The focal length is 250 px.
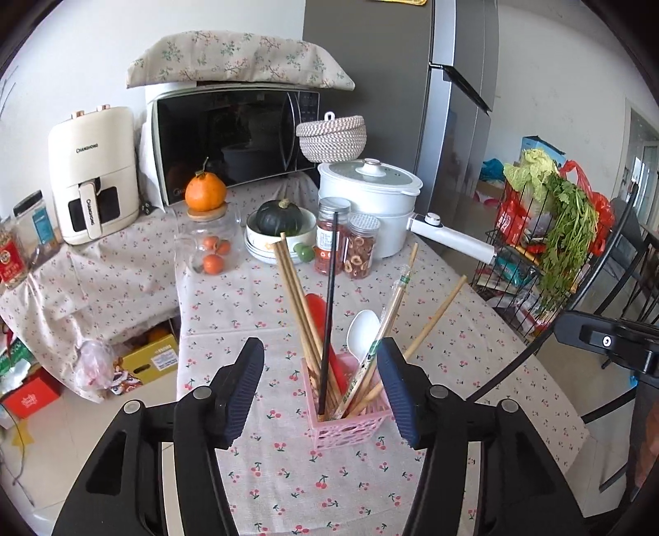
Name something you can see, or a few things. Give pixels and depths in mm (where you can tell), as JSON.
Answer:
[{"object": "pink utensil holder", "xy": [350, 417], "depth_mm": 215}, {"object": "green squash", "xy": [280, 227]}, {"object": "microwave", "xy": [231, 140], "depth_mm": 502}, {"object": "white pot", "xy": [371, 198], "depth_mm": 458}, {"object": "white spoon", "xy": [363, 334], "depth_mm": 235}, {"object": "wire vegetable rack", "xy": [536, 248]}]

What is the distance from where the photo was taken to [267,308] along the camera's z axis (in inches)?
16.81

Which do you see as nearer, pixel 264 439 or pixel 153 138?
pixel 264 439

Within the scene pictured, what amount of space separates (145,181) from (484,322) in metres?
0.825

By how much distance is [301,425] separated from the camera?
0.274m

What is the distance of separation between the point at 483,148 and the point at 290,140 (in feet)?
3.610

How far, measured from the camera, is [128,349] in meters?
0.497

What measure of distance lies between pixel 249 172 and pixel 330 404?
573 millimetres

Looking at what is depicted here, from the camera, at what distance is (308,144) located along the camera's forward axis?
0.530 metres

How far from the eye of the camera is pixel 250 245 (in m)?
0.504

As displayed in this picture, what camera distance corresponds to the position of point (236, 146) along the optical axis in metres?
0.521

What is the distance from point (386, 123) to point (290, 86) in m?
0.325

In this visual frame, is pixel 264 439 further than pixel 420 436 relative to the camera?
Yes

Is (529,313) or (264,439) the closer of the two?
(264,439)

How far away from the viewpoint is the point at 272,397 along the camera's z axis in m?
0.302

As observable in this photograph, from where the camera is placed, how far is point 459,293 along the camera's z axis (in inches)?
19.52

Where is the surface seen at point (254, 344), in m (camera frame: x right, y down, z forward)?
(-0.030, 0.030, 0.108)

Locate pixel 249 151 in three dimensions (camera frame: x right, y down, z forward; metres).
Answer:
(-0.181, -0.318, 0.557)
